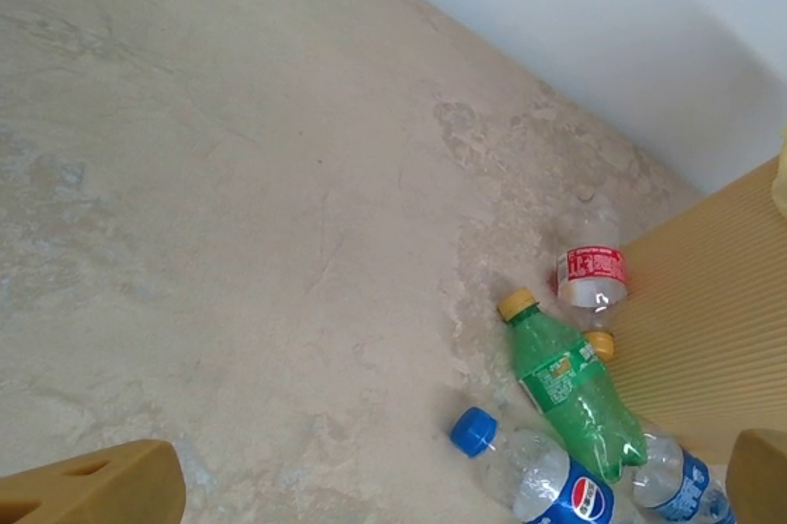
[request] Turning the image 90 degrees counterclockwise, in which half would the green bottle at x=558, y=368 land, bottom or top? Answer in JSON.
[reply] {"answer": "top"}
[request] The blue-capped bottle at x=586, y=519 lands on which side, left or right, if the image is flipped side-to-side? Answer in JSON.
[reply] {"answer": "left"}
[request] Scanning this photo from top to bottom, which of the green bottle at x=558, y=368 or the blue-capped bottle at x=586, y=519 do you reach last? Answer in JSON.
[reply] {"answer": "the blue-capped bottle"}
